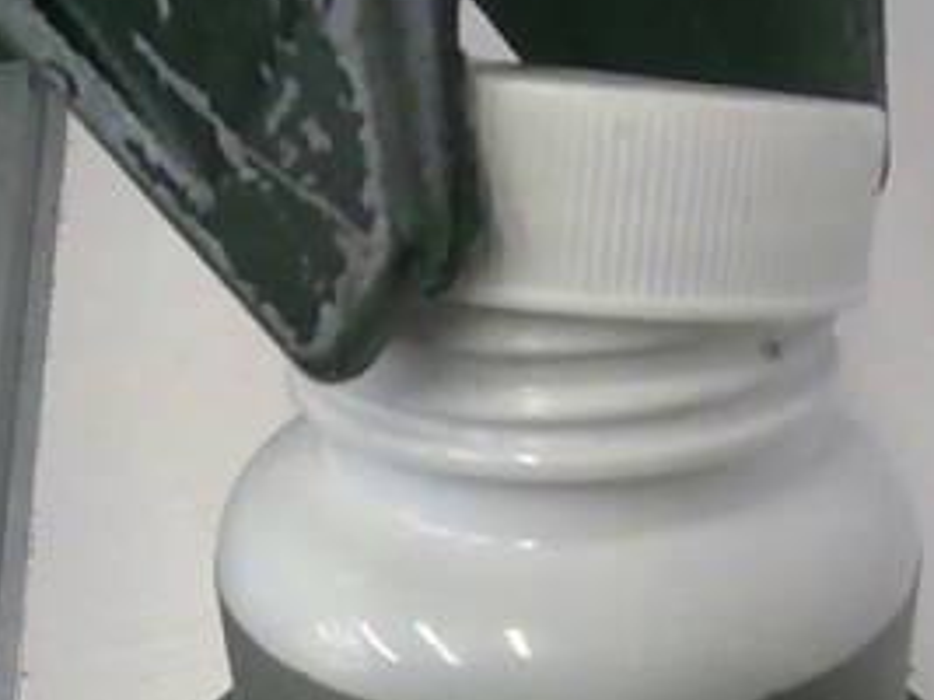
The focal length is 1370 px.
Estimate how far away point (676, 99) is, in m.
0.073
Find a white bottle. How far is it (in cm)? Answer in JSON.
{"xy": [568, 575], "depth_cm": 8.3}
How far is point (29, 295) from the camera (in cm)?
42.1
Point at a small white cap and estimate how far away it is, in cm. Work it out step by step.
Position in the image: (645, 197)
Endpoints: (660, 316), (681, 86)
Size in the image = √((681 - 660)² + (316 - 86)²) = 231 px
Physical size ≈ 1.2 cm
Depth = focal length · physical size / size in the image = 1370 · 1.2 / 231 = 7.1 cm
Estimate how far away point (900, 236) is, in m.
0.375
